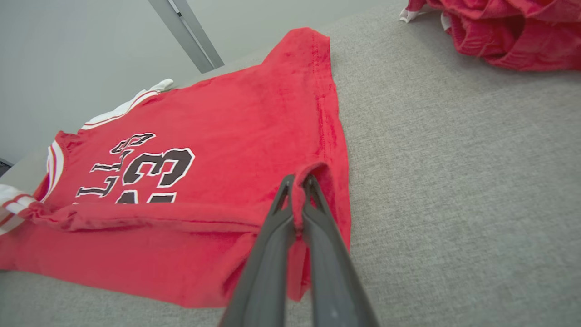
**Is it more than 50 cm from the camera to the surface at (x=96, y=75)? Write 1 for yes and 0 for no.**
1

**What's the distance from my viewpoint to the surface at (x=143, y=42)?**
59.0 cm

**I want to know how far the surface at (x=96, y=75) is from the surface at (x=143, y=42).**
20.4 cm

